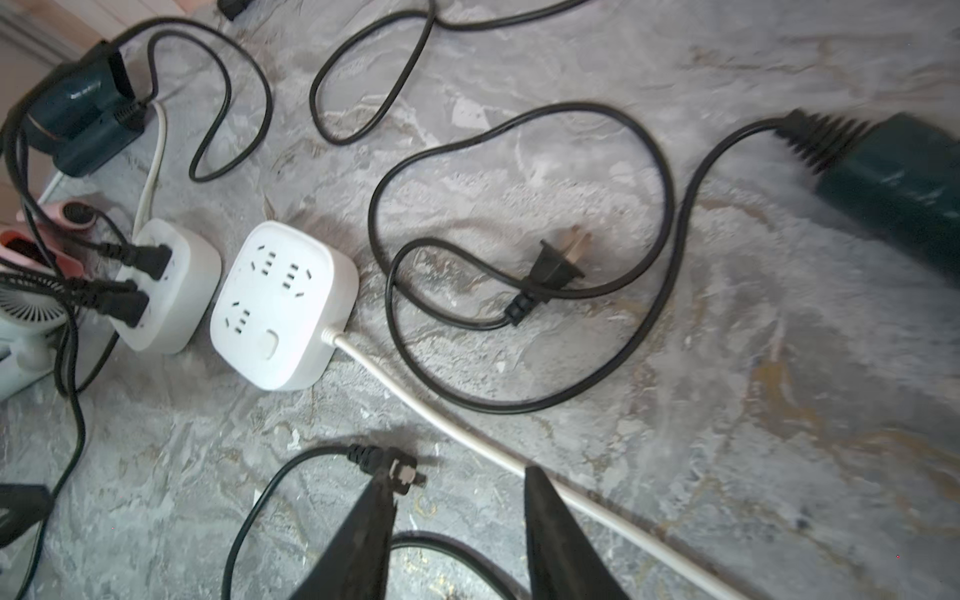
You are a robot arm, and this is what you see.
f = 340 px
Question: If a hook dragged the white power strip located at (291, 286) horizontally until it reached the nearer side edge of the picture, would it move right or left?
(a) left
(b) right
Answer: a

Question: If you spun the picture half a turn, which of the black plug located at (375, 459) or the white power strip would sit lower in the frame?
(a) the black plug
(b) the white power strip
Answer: b

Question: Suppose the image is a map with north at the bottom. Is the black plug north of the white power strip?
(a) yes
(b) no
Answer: a

